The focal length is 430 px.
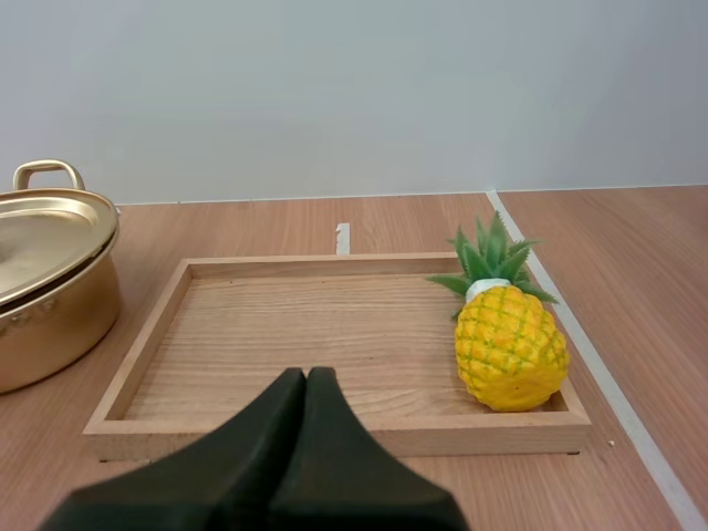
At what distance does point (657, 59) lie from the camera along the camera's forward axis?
1.306ft

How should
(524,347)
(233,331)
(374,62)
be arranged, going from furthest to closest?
(374,62), (233,331), (524,347)

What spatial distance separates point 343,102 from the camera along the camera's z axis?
16.43 inches

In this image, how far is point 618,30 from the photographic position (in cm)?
38.2

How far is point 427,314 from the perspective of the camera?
1.007 ft

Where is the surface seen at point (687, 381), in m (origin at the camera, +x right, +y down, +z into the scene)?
(0.204, 0.069, 0.262)

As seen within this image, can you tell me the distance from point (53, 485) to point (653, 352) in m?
0.365

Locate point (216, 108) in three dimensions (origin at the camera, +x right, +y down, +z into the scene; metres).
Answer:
(-0.138, -0.158, 0.419)

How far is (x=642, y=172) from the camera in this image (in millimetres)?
468

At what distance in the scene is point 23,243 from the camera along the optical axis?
278mm

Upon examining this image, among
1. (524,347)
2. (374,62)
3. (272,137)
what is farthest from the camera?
(272,137)

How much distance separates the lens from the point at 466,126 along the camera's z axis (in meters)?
0.435

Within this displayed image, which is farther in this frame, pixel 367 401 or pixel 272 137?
pixel 272 137

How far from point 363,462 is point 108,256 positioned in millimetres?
286

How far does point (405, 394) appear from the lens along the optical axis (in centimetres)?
25.2

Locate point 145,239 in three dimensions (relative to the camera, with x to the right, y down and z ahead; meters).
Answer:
(-0.208, -0.030, 0.420)

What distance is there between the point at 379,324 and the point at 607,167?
0.341 metres

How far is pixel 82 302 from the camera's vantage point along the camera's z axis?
271mm

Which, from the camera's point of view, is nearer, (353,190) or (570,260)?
(570,260)

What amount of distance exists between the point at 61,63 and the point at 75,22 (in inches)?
1.67

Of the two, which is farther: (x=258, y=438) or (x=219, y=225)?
(x=219, y=225)

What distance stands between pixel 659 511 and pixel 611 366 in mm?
91

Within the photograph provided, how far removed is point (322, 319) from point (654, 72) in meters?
0.394
